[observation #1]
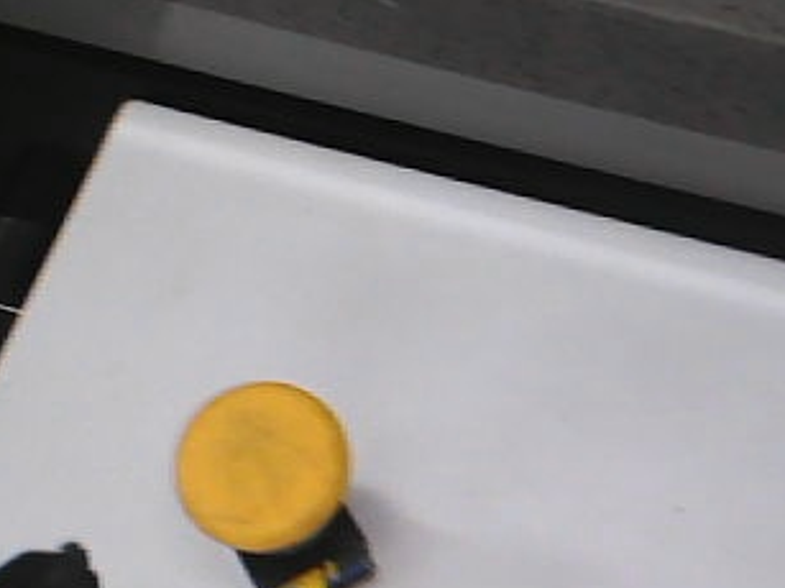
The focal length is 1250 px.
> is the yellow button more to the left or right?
Left
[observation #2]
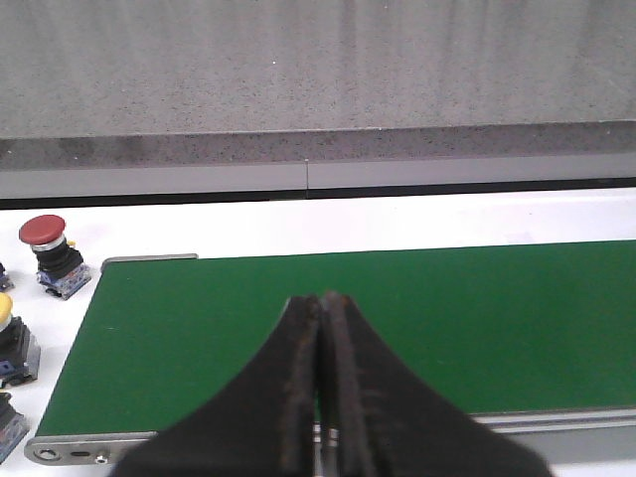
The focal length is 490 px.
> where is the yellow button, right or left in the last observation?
Left
